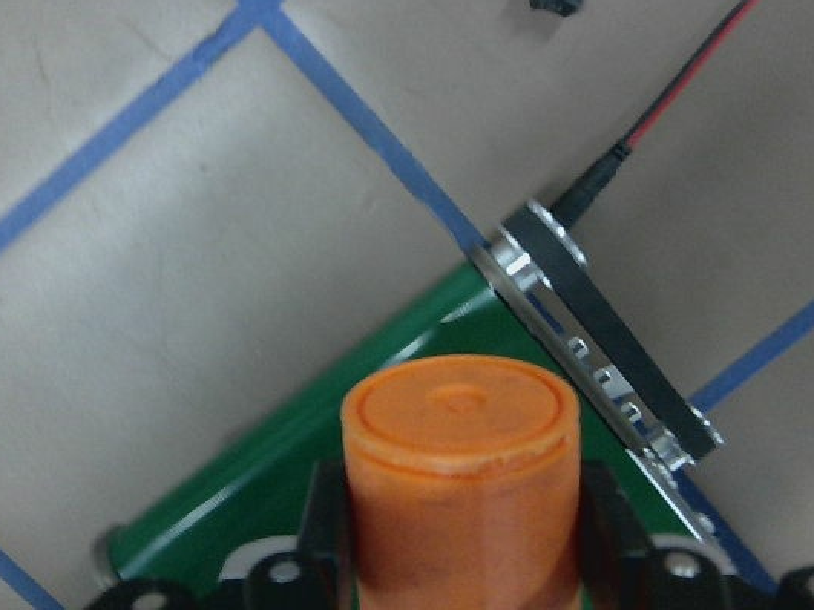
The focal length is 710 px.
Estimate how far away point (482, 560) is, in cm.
12.5
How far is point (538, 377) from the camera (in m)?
0.15
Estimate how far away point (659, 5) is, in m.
0.27
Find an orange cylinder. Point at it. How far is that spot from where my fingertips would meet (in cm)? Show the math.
Where the fingertips would meet: at (459, 499), depth ≈ 16.0 cm
Orange cylinder: at (463, 442), depth ≈ 12.6 cm
Ahead = object depth − fingertip depth = 12.6 − 16.0 = -3.4 cm
Right of the fingertips ≈ -0.2 cm
Down from the fingertips ≈ -2.3 cm
Total distance = √(ahead² + right² + down²) = √((-3.4)² + (-0.2)² + (-2.3)²) = 4.1 cm
